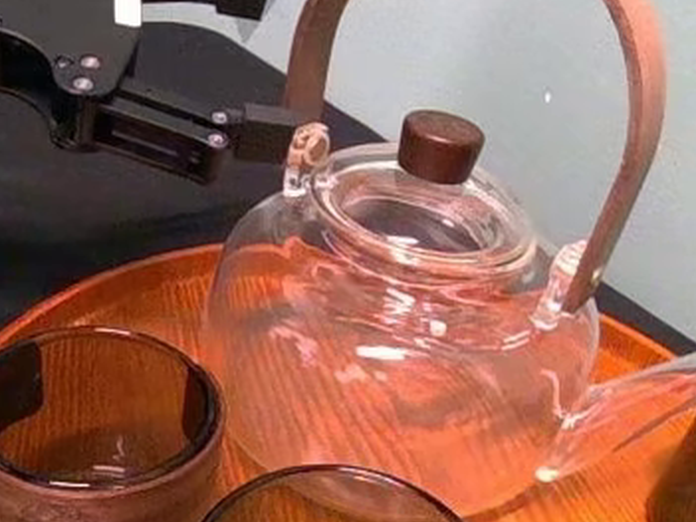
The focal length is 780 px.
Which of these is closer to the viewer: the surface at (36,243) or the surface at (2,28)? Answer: The surface at (2,28).
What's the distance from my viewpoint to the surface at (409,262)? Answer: 24.2 centimeters.
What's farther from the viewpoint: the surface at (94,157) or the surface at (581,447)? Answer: The surface at (94,157).
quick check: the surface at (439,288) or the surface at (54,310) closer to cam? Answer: The surface at (439,288).
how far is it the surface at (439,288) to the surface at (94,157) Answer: 31.3 centimeters.
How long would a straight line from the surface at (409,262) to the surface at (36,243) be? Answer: 22.8 centimeters.
